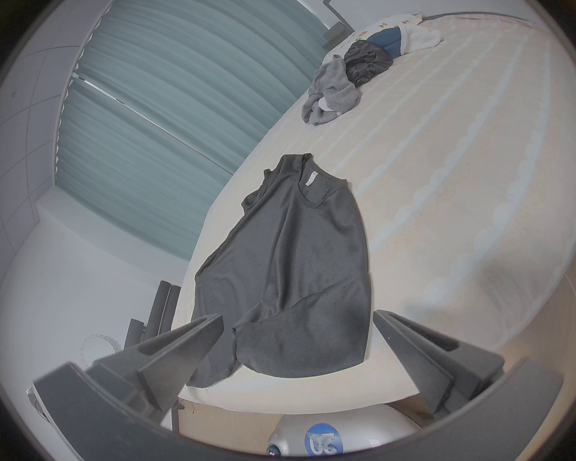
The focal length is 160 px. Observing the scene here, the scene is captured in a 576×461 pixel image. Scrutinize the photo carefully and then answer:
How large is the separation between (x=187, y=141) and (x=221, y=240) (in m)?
1.392

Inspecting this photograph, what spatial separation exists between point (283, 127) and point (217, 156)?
1014 millimetres

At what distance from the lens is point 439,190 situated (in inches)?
4.78

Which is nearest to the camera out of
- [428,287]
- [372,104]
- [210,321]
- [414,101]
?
[210,321]

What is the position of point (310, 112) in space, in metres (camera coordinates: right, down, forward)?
(0.071, -0.391, 0.474)

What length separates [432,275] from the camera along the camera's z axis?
0.336 ft

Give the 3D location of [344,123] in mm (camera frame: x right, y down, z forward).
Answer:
(125, -241, 319)

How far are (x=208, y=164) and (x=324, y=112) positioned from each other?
1516 millimetres

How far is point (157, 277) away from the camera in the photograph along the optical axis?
189.1cm

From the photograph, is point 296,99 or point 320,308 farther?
point 296,99

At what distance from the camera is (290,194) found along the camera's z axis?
0.336 meters

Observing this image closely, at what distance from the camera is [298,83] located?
3.846ft

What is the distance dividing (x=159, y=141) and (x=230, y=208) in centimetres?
141.3

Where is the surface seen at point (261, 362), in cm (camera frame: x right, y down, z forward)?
(-3.0, 14.5, 15.0)

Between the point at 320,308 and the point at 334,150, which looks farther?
the point at 334,150

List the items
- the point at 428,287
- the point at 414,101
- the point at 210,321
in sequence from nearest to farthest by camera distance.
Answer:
the point at 210,321 → the point at 428,287 → the point at 414,101

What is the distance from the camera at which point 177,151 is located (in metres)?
1.385

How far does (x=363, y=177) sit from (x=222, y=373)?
40.0cm

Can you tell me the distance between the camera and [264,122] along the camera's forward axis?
4.513 feet

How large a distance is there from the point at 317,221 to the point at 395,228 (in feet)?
0.369

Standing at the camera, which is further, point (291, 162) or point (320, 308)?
point (291, 162)

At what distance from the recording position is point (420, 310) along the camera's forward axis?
0.323ft

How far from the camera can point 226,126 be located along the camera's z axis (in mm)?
1340
